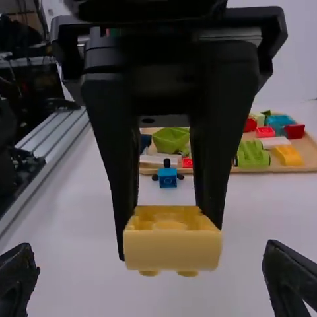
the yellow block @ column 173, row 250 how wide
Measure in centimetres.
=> 3.2 centimetres
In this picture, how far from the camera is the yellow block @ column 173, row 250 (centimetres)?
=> It's 8.4 centimetres away.
